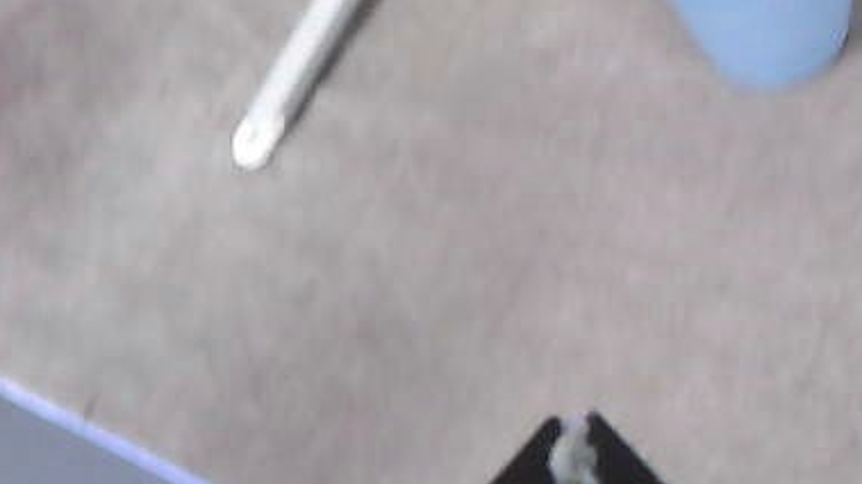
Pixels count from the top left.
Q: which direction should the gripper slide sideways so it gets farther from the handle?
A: Right
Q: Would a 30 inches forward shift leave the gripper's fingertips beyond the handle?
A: Yes
